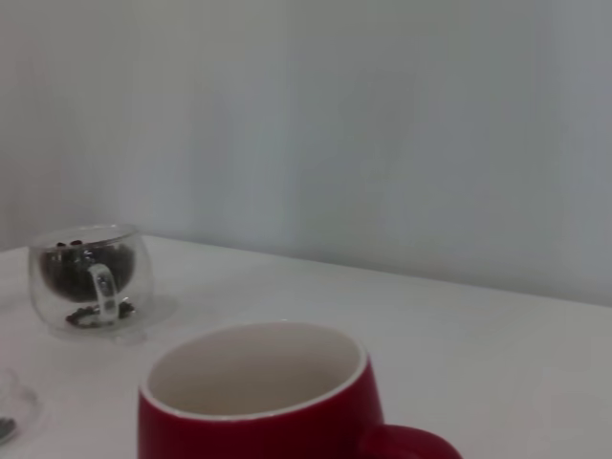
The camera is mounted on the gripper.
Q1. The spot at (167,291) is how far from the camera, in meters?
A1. 0.578 m.

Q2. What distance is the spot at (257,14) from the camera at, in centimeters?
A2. 59.7 cm.

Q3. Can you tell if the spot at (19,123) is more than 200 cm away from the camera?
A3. No.

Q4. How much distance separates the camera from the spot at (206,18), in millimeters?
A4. 634 mm.

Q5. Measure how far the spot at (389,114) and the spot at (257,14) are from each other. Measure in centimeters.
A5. 17.8 cm.

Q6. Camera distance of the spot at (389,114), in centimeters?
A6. 54.6 cm.

